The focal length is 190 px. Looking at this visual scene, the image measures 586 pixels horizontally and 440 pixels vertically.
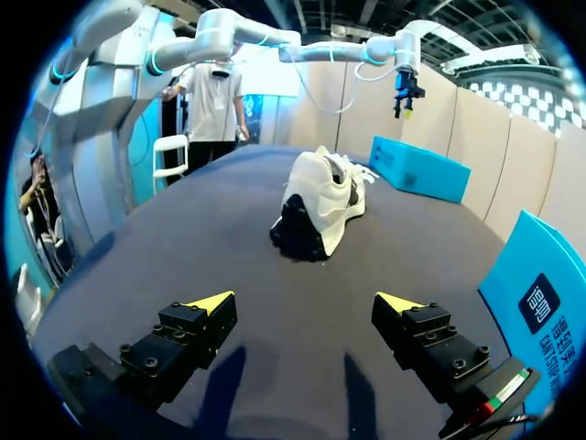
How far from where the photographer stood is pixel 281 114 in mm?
1933

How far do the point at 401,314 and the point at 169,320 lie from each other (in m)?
0.108

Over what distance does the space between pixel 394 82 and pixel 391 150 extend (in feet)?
5.216

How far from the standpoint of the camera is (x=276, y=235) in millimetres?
254

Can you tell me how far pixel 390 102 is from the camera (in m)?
1.543

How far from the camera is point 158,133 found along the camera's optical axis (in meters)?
1.795

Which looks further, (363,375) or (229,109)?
(229,109)

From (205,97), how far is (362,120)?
149.9 cm

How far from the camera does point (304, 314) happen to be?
0.170m

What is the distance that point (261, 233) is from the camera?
0.918 ft

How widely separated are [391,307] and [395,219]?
31.8cm

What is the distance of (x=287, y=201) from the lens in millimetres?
214

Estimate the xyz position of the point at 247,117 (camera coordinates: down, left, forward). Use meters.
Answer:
(-1.314, 0.708, 2.017)

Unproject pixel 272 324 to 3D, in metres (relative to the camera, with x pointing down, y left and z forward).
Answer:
(0.089, 0.030, 0.157)

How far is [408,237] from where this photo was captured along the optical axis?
0.310 m

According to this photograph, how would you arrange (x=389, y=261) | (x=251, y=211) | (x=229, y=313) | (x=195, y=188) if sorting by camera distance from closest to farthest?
(x=229, y=313) < (x=389, y=261) < (x=251, y=211) < (x=195, y=188)

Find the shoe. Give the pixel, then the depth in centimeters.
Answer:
[320,196], 21.0 centimeters

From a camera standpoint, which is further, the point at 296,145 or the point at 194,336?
the point at 296,145
